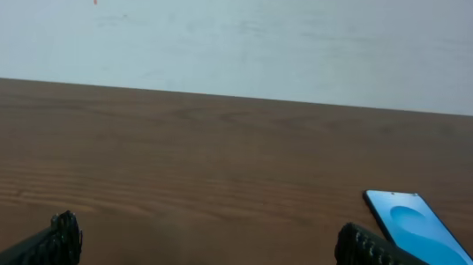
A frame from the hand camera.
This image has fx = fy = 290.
Identify whether the phone is left or right of the gripper in the image. Tell me briefly. -> The phone lies to the gripper's right.
Report the distance the phone lies ahead of the fingertips along the gripper's heading. Tell me briefly. -> The gripper's remaining advance to be level with the phone is 7.0 inches.
